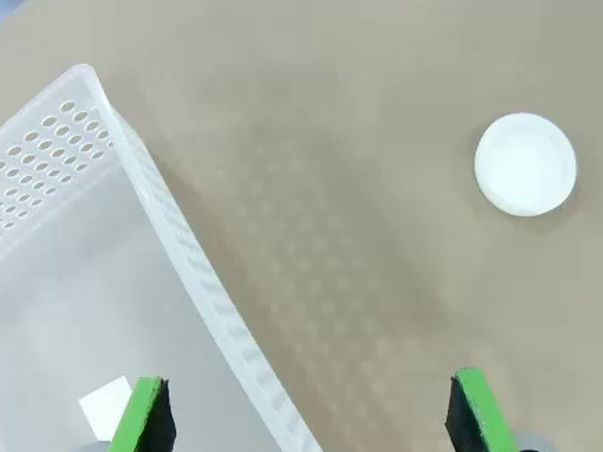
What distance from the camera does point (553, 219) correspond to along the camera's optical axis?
24.2 cm

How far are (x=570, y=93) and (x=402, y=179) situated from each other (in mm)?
113

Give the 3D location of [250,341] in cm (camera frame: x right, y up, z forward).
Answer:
(-2.5, -5.6, 24.0)

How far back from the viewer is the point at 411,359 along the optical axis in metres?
0.240

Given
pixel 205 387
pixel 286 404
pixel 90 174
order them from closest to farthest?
pixel 286 404 → pixel 205 387 → pixel 90 174

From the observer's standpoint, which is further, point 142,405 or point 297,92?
point 297,92

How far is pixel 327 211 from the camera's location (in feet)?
0.844

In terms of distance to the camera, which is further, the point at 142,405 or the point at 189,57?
the point at 189,57

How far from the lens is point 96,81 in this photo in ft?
0.664

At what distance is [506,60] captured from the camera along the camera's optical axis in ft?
0.850

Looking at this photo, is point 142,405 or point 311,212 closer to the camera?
point 142,405

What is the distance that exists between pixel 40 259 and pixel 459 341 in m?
0.241

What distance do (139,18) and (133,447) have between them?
272mm

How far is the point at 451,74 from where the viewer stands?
261mm

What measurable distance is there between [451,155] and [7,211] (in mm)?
248

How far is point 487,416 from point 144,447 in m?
0.081

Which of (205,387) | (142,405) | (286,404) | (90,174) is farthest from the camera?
(90,174)

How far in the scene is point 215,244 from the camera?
0.262m

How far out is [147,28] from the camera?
0.950 feet

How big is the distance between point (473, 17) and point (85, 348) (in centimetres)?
29.4

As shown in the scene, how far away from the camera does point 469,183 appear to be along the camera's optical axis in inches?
9.87

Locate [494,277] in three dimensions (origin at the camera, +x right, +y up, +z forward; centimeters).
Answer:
(9.8, -2.6, 24.1)

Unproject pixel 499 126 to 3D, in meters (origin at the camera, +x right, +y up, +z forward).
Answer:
(0.103, 0.052, 0.245)
